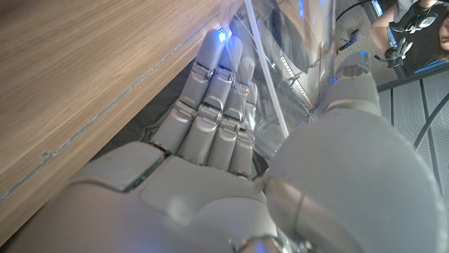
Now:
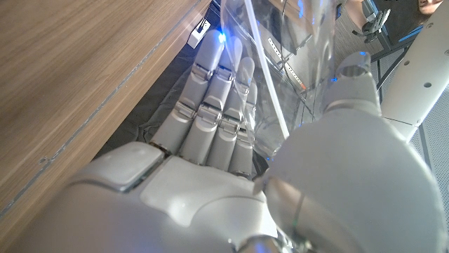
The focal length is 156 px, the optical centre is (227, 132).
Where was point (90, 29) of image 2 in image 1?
[114, 27]
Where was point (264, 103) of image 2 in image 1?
moved
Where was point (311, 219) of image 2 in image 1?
on the gripper
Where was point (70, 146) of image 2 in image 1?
[75, 141]
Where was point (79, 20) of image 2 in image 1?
[104, 16]
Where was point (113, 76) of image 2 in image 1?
[128, 75]
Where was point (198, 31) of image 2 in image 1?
hidden
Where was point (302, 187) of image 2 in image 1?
on the gripper
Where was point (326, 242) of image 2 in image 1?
on the gripper
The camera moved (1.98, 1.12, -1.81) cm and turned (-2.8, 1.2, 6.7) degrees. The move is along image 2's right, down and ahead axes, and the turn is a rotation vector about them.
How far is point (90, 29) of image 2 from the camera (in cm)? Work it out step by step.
Match in image 1: (114, 27)
Lens distortion: small, but non-square pixels can throw off triangulation
Depth: about 20.7 cm
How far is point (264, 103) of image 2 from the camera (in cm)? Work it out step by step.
Match in image 1: it moved, so can't triangulate
Depth: about 11.3 cm
